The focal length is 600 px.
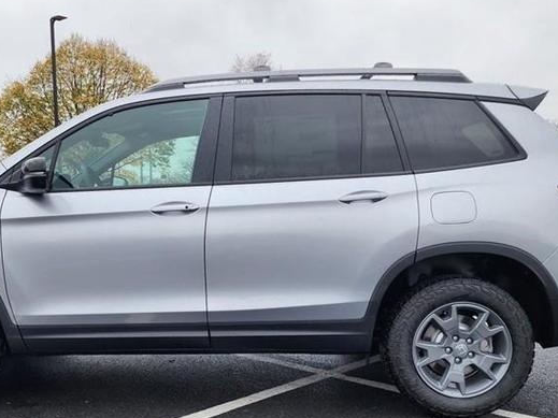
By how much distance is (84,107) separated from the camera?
29919mm

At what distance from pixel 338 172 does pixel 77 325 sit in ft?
5.81

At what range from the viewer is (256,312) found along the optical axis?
11.3 ft

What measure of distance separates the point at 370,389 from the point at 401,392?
1.67 feet

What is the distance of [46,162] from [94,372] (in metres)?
1.75

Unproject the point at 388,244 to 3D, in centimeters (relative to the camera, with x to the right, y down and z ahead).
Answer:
(62, 21, 344)

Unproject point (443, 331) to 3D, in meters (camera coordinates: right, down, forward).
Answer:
(0.95, 0.72, 3.51)

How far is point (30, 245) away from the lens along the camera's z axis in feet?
11.0

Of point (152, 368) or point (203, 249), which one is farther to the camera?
point (152, 368)

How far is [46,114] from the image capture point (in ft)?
97.6

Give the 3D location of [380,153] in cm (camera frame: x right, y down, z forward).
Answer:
(59, -32, 364)

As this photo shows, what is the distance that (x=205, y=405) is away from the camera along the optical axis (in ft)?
12.0

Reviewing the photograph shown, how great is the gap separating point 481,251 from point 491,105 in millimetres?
920

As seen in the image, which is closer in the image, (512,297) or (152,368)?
(512,297)

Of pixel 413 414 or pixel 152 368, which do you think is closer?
pixel 413 414

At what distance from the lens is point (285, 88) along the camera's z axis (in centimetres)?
375

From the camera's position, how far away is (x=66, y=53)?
99.8ft

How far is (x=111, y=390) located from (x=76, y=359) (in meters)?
0.98

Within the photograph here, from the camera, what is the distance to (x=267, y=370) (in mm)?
4505

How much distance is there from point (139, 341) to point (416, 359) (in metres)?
1.62

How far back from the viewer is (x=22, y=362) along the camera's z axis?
15.3 ft
